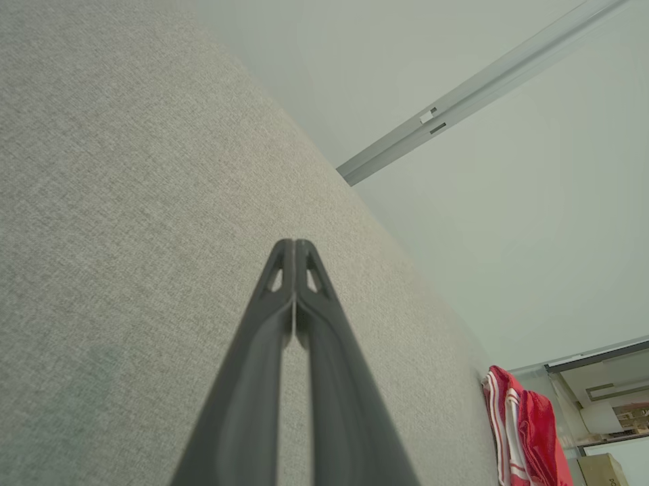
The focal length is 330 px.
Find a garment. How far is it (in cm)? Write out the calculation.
Pixel: (531, 461)
Edges: (494, 432), (554, 422)
Size in the image = √((554 - 494)² + (432 - 422)²) = 61 px
Real size ≈ 7.7 cm
Distance from the camera = focal length × real size / size in the image = 330 × 7.7 / 61 = 41.7 cm
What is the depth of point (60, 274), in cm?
14.1
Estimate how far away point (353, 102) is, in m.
0.70
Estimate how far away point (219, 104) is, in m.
0.29
